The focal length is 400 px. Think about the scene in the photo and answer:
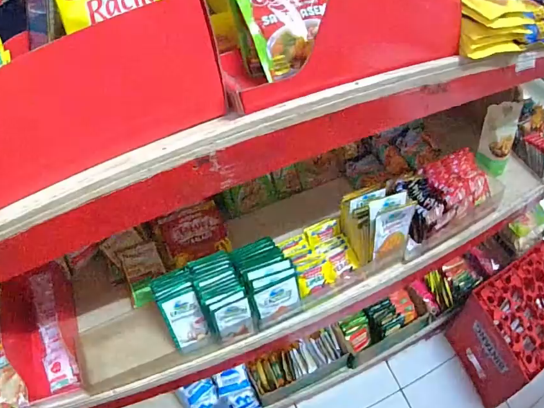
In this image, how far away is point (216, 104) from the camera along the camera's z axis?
360 millimetres

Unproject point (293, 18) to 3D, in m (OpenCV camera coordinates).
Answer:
(0.033, -0.188, 0.375)

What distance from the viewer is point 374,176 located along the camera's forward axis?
0.860 metres

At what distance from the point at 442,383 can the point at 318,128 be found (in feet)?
3.196

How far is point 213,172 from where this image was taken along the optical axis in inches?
14.19

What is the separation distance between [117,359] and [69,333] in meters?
0.094

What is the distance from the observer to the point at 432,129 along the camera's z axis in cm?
93.4

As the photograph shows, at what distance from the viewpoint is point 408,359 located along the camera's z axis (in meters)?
1.049

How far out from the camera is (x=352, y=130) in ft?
1.340

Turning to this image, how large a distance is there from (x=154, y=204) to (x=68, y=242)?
88mm

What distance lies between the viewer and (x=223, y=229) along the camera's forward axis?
0.758 metres

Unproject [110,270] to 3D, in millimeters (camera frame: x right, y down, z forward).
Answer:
(-304, 126, 698)

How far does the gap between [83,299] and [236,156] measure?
0.510 m

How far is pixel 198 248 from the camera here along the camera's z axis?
74.0 centimetres

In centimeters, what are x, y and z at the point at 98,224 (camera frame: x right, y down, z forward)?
(-15.5, 1.7, 33.1)

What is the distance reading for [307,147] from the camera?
0.394m

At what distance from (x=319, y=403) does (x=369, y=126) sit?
0.834 metres
